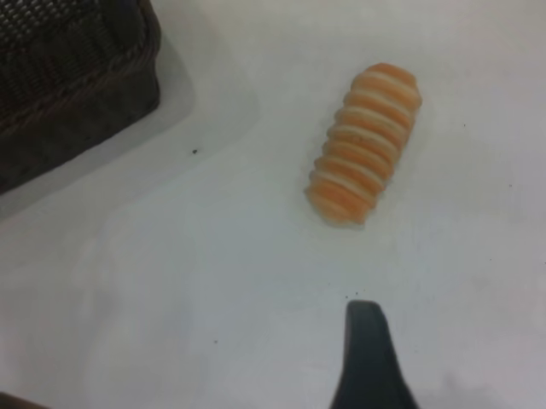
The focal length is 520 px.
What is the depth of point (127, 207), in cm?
47.6
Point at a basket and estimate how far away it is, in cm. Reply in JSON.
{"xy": [78, 80], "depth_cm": 40.0}
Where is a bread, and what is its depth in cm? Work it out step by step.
Position in the image: (368, 135)
Endpoints: (329, 219), (398, 68)
Apparent size = √((398 − 329)² + (219 − 68)²) = 166 px
Physical size ≈ 14.8 cm
Depth = focal length × physical size / apparent size = 520 × 14.8 / 166 = 46.4 cm
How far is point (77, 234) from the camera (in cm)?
47.3
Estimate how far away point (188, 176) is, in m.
0.48
